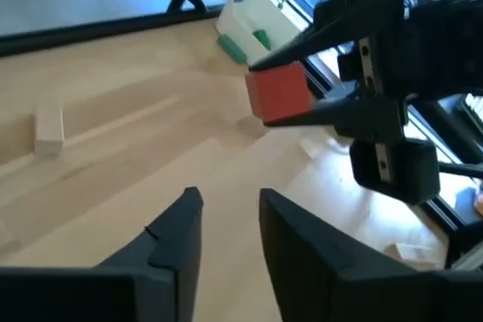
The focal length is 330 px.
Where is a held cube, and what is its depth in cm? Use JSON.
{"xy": [279, 92], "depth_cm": 19.8}
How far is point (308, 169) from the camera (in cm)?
61.8
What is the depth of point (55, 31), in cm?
48.6
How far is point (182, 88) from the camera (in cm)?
58.0
